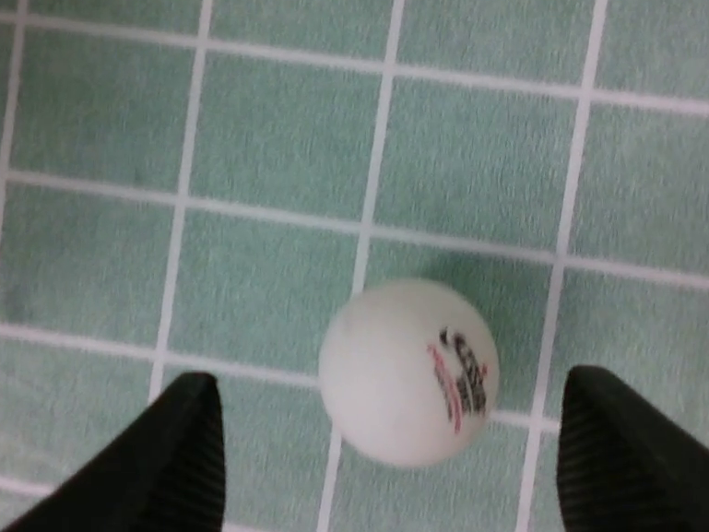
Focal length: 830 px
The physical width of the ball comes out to 3.9 centimetres.
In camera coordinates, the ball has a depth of 17.3 centimetres.
